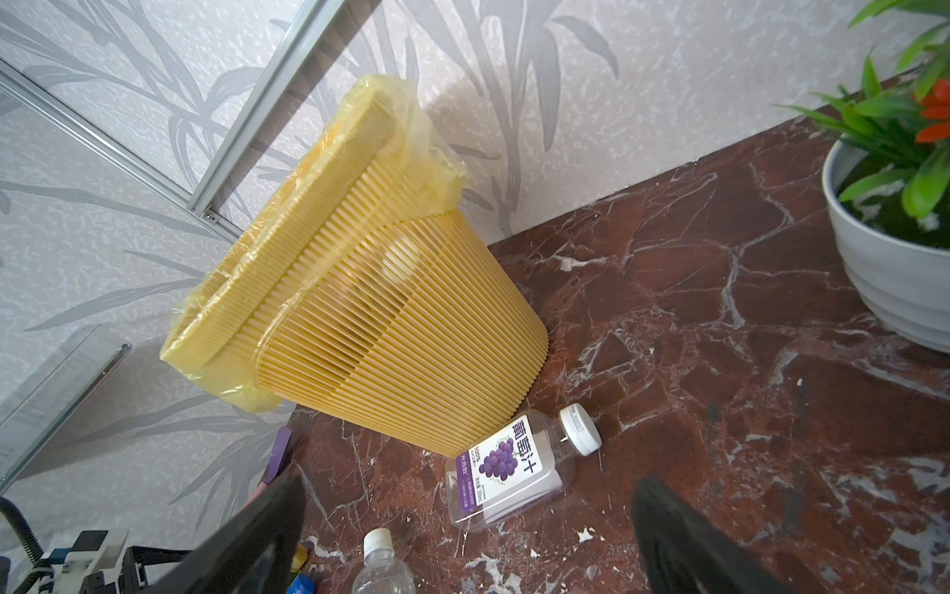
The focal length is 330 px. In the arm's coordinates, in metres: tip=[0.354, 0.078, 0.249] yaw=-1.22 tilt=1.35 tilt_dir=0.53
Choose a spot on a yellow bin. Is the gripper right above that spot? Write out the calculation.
Yellow bin: at (361, 312)
Where the gripper would land: below the image
Offset right in the image ~ -0.102 m
Offset up in the image ~ 0.141 m
Image right, in the arm's axes = (cos(yaw), sin(yaw)) = (cos(-1.22), sin(-1.22)) = (0.344, -0.939)
Image up, in the arm's axes = (-sin(yaw), cos(yaw)) = (0.939, 0.344)
Move = offset right * image right + offset up * image up = -0.102 * (0.344, -0.939) + 0.141 * (0.939, 0.344) = (0.097, 0.144) m
New position = tip + move = (0.354, 0.078) + (0.097, 0.144) = (0.451, 0.222) m
Length of the move = sqrt(0.097**2 + 0.144**2) = 0.174 m
Lined up (within 0.02 m)? 0.174 >= 0.02, so no
